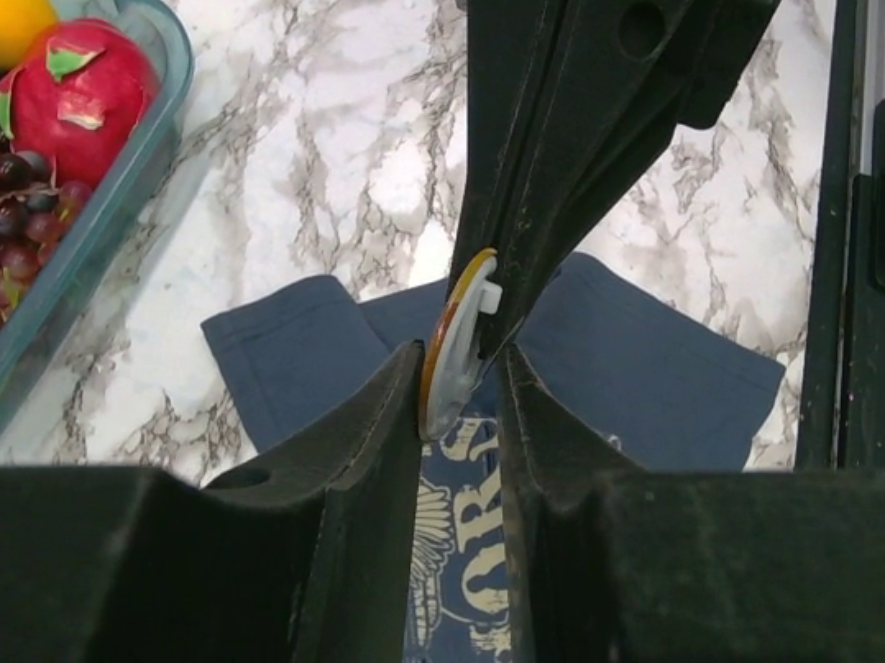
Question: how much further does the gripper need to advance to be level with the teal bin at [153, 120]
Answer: 24.3cm.

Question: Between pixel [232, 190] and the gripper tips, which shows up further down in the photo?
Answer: The gripper tips.

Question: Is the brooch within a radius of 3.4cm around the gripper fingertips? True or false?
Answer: True.

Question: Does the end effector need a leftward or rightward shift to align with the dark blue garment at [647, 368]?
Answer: Right.

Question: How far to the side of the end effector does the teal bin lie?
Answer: 19.8cm left.

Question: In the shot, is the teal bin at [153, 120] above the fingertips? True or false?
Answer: True.

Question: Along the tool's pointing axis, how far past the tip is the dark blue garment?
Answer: 16.1cm.

